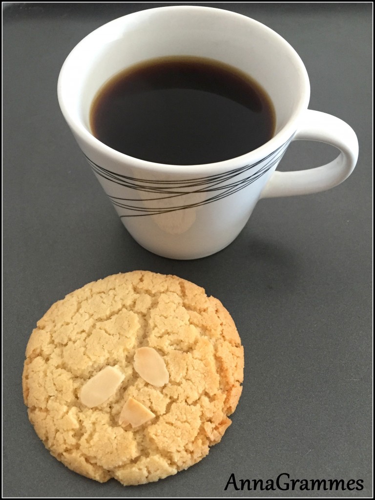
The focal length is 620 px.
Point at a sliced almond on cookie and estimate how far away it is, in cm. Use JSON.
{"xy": [101, 386], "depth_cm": 21.6}
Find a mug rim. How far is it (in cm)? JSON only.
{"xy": [201, 167], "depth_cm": 18.8}
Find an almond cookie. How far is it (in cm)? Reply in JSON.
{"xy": [133, 377], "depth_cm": 21.9}
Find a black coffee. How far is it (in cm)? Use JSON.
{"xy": [183, 111], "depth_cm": 23.2}
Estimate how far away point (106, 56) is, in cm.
22.1
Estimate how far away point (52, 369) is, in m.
0.22
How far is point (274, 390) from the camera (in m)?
0.23
